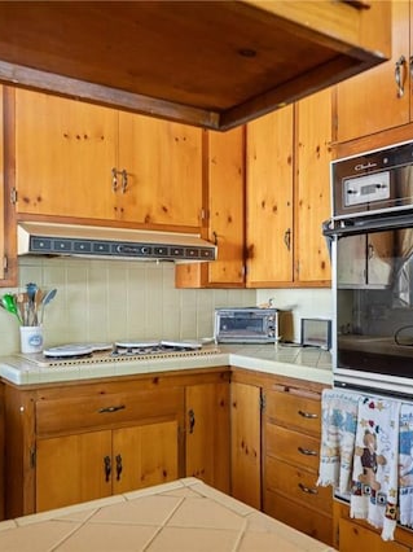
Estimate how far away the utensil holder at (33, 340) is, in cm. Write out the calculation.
Edge pixels: (31, 326), (31, 354)
Physical size ≈ 13.5 cm
Size in the image = 354 − 326 = 28 px
Focal length ≈ 550 px
Distance from the camera = focal length × physical size / size in the image = 550 × 13.5 / 28 = 265.2 cm
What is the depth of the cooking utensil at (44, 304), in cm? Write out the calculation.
Edge pixels: (55, 288), (38, 322)
Physical size ≈ 19.2 cm
Size in the image = √((55 − 38)² + (322 − 288)²) = 38 px
Distance from the camera = focal length × physical size / size in the image = 550 × 19.2 / 38 = 277.9 cm
